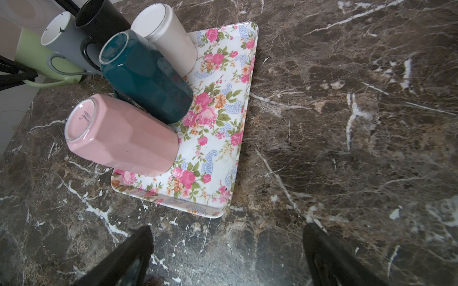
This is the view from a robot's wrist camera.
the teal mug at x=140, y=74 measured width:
6.7 cm
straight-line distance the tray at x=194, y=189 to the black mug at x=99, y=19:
34.3 cm
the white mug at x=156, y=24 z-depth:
23.6 cm
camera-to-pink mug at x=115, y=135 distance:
17.0 cm
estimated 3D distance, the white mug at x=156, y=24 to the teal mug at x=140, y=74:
9.5 cm
